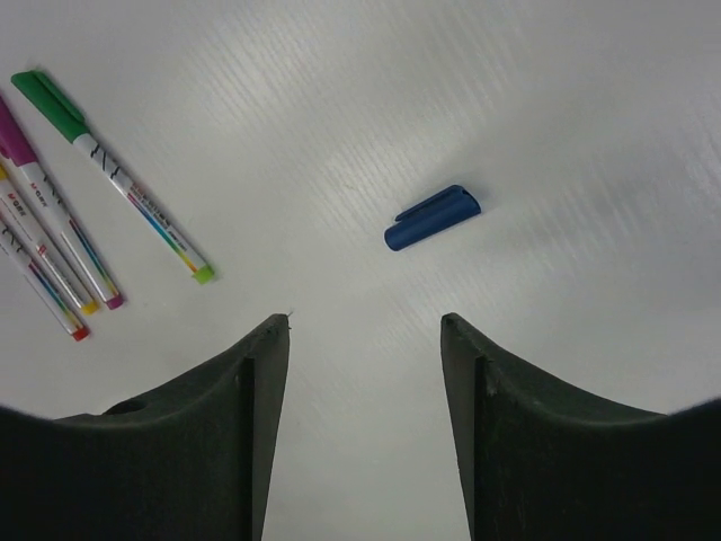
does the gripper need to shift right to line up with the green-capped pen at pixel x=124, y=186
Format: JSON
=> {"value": false}
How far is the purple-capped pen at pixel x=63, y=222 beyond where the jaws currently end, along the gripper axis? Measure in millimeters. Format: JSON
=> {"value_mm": 113}
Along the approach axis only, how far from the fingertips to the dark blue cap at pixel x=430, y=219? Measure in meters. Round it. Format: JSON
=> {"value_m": 0.05}
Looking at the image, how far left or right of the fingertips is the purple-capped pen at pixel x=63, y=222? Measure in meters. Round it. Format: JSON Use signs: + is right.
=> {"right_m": -0.19}
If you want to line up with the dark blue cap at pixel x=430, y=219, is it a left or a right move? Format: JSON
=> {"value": "right"}
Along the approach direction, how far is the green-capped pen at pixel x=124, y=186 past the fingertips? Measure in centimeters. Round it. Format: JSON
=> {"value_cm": 10}
